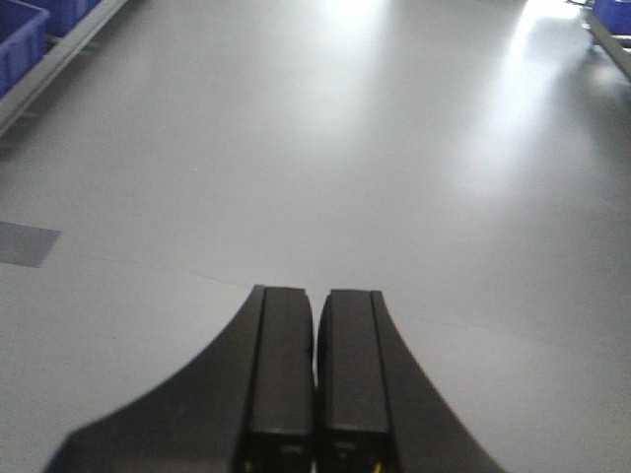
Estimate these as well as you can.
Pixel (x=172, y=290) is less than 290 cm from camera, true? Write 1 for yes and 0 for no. 1
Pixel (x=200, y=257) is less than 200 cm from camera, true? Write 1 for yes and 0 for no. 1
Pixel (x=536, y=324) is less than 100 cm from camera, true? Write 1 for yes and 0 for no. 0
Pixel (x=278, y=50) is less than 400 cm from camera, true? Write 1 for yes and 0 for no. 1
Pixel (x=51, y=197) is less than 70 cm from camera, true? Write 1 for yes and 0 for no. 0
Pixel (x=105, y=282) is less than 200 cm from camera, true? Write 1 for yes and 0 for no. 1
